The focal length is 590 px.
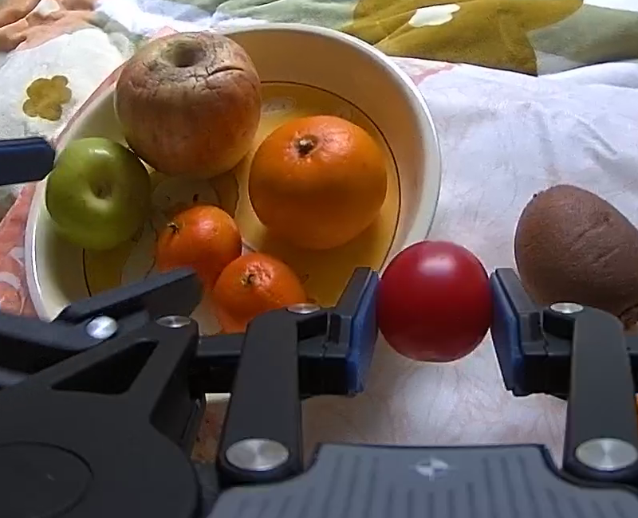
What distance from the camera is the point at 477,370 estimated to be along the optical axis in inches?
8.75

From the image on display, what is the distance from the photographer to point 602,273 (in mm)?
197

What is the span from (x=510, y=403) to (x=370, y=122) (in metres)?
0.147

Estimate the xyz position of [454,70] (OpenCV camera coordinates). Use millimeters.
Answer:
(76, -107, 319)

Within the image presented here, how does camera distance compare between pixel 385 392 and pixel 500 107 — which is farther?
pixel 500 107

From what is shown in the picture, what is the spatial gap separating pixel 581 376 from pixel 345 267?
0.174 m

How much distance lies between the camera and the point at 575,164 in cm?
25.1

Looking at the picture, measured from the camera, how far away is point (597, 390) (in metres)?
0.072

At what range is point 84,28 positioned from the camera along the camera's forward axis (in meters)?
0.720

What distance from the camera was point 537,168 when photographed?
0.841ft

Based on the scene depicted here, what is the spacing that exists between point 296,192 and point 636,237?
0.131m

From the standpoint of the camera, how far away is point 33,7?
2.578 feet

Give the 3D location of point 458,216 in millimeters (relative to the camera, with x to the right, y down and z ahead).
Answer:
(61, -18, 256)

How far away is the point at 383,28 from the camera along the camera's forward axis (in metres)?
0.589

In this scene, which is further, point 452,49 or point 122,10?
point 122,10

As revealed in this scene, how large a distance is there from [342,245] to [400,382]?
0.062 metres

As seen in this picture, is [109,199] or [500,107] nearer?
[109,199]
